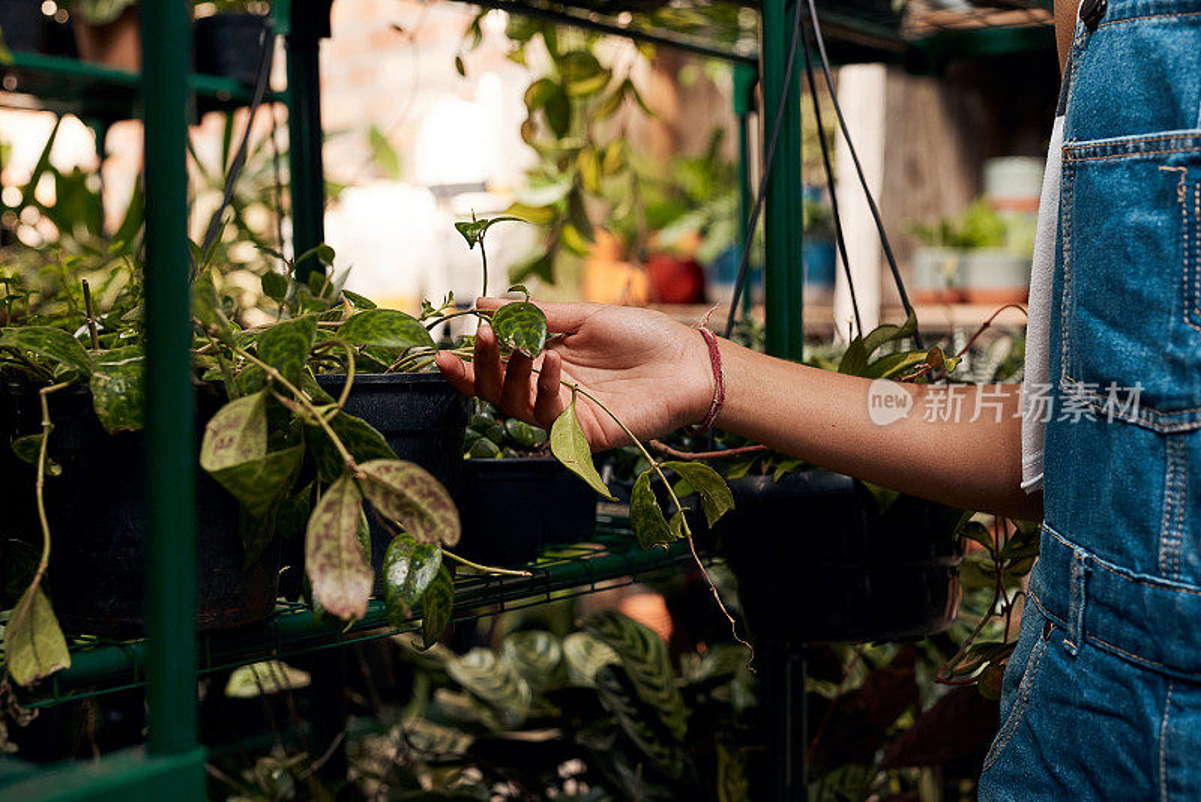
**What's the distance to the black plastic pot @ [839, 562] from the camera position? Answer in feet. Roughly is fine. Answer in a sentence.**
The black plastic pot @ [839, 562] sits 5 feet from the camera.

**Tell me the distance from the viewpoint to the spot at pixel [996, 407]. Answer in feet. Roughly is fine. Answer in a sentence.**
The spot at pixel [996, 407] has a depth from the camera of 4 feet.

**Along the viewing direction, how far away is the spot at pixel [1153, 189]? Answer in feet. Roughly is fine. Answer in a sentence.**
From where the picture was taken, the spot at pixel [1153, 189] is about 4 feet away.

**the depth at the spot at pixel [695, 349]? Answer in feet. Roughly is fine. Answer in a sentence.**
The camera depth at the spot at pixel [695, 349] is 4 feet.

